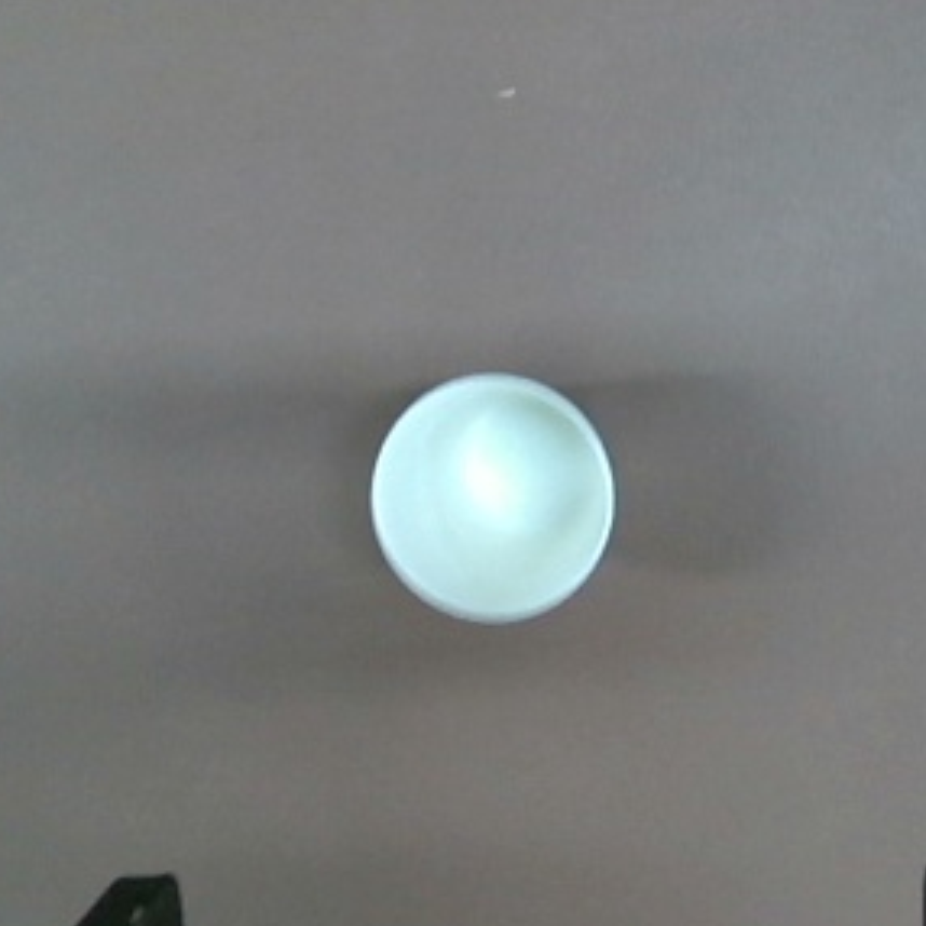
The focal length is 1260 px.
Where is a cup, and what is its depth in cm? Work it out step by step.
Position in the image: (493, 477)
Edges: (493, 373), (493, 623)
Size in the image = 623 - 373 = 250 px
Actual size ≈ 7.8 cm
Distance = focal length × actual size / size in the image = 1260 × 7.8 / 250 = 39.3 cm
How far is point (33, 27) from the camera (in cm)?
46.3
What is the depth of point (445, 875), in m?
0.487
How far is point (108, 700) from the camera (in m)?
0.488
